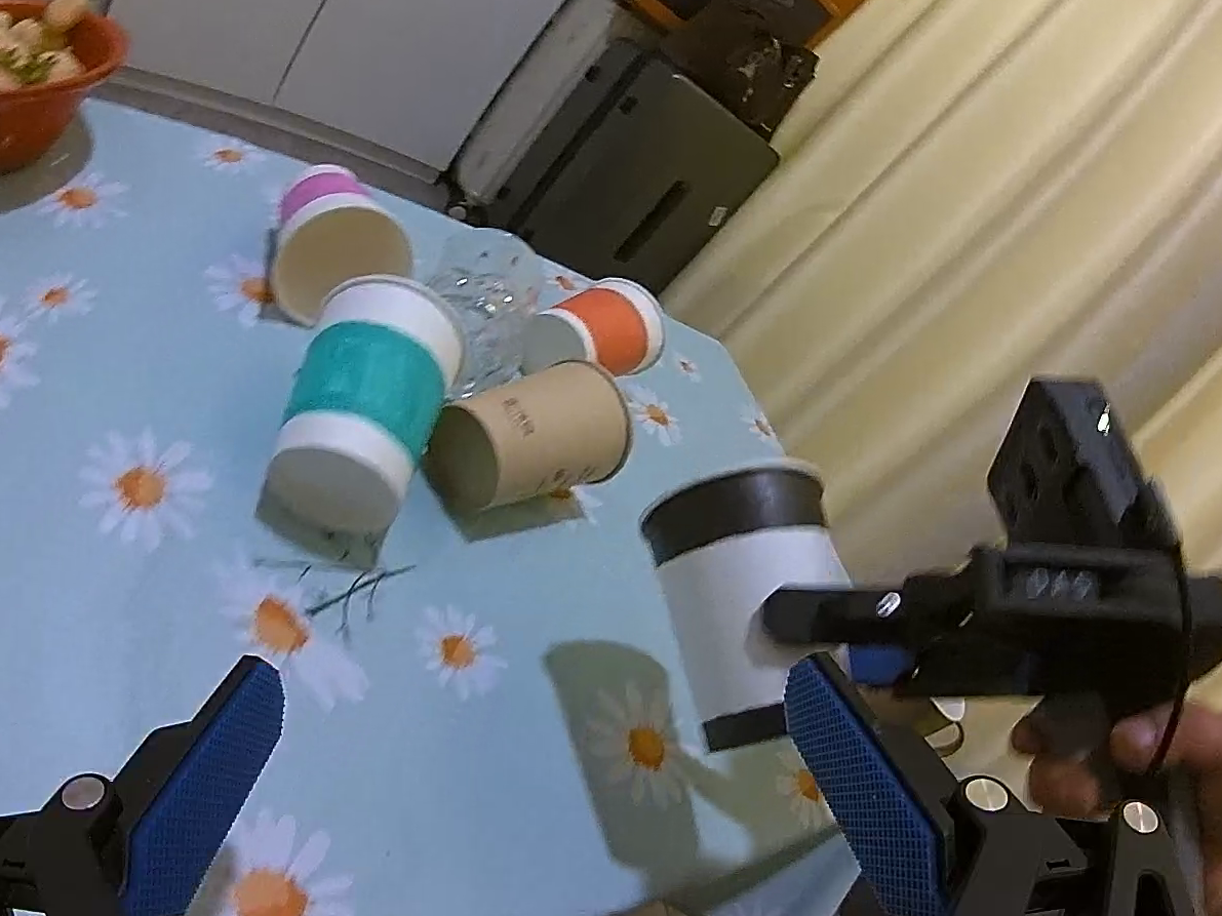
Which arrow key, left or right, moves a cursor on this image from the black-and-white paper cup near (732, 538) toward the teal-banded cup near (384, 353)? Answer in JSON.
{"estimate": "left"}
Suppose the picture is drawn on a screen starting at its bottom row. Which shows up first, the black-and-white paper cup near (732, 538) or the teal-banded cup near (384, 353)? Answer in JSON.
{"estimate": "the black-and-white paper cup"}
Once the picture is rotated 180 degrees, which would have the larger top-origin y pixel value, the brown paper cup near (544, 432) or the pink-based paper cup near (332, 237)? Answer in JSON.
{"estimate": "the pink-based paper cup"}
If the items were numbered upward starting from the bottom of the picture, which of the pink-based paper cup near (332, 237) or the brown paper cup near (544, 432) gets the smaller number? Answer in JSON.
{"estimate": "the brown paper cup"}
